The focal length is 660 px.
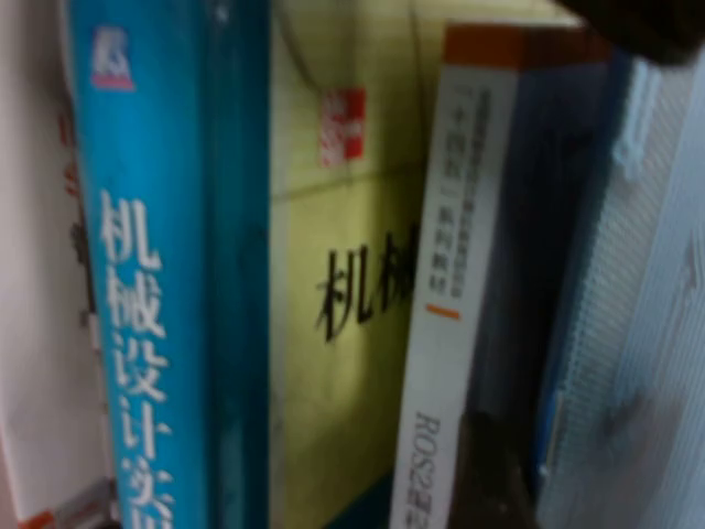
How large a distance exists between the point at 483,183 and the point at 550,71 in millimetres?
18

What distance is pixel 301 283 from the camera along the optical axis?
10.1 cm

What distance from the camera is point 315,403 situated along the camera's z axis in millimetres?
112

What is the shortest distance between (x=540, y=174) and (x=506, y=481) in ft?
0.151

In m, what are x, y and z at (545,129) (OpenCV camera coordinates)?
(0.030, -0.021, 0.099)

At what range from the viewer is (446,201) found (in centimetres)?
9.8

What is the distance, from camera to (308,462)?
0.116 metres

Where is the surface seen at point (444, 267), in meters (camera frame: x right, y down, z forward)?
(0.015, -0.001, 0.102)

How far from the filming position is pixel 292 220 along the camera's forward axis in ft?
0.312

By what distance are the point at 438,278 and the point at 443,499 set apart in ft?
0.136

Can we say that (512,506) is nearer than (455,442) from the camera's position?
Yes

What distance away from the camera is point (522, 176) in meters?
0.098

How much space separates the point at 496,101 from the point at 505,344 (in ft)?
0.137

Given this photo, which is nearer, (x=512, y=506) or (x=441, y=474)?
(x=512, y=506)

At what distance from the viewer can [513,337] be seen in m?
0.114

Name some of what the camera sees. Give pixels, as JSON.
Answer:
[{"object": "yellow book", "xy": [342, 276]}]

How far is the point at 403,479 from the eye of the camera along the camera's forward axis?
0.395 feet
